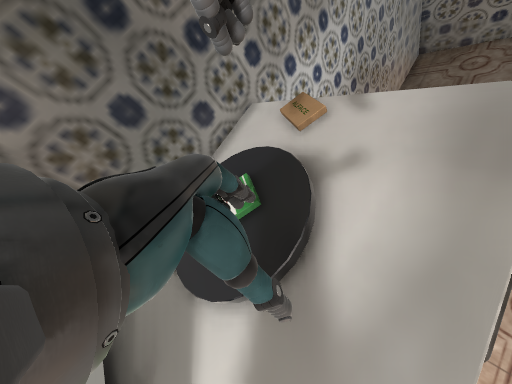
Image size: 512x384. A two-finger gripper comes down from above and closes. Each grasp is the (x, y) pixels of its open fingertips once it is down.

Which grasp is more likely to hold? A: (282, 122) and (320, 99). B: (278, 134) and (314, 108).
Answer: A

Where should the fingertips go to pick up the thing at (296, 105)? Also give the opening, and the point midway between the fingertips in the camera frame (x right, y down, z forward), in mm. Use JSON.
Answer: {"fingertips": [[285, 125], [320, 98]], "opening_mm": 82, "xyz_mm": [92, -159, 374]}

